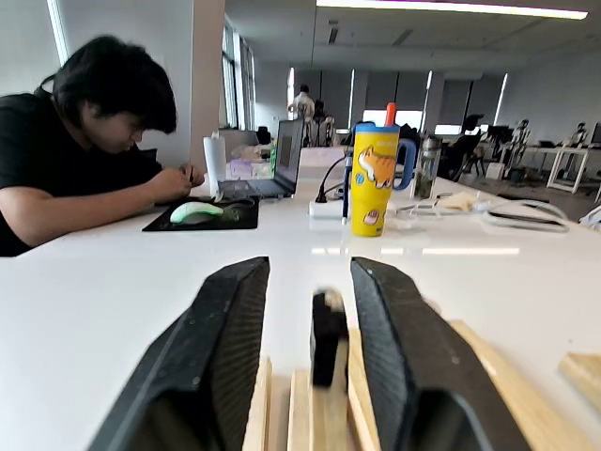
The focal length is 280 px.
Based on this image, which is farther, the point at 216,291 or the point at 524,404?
the point at 524,404

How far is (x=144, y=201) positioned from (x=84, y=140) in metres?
0.218

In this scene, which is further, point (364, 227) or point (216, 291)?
point (364, 227)

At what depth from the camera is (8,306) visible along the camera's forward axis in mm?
327

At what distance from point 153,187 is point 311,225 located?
40.8cm

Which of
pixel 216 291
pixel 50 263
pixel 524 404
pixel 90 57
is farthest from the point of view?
pixel 90 57

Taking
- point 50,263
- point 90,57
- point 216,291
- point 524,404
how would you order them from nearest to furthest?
point 216,291 < point 524,404 < point 50,263 < point 90,57

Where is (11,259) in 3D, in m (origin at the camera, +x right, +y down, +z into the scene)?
(-0.470, 0.022, 0.449)

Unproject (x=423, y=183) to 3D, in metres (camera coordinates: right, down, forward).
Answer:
(0.372, -0.197, 0.900)

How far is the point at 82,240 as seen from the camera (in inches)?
21.28

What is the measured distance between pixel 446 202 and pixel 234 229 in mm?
621

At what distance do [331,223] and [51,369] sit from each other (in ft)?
1.737

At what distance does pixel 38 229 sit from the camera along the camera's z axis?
1.786ft

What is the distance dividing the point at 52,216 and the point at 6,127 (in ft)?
0.680

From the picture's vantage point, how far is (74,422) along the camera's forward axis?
0.649 ft

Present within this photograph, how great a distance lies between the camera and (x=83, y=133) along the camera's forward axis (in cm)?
69.6

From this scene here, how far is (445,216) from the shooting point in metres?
0.732

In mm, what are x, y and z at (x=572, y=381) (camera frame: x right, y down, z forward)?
(221, 113, 233)

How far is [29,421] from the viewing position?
7.73 inches

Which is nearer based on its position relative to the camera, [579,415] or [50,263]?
[579,415]

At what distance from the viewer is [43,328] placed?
0.963 ft

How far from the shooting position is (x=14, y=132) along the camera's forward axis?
1.841 feet

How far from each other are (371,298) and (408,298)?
0.010m
